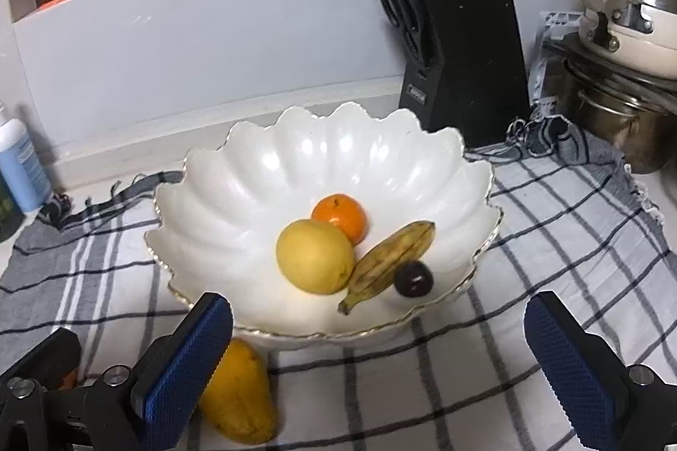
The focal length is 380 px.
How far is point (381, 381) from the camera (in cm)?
23.2
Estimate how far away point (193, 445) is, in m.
0.183
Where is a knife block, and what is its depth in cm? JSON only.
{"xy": [469, 87], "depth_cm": 41.1}
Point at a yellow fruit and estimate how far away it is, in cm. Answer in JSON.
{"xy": [316, 256], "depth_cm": 25.4}
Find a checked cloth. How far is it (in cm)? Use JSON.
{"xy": [435, 445], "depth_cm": 19.3}
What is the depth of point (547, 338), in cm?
9.1
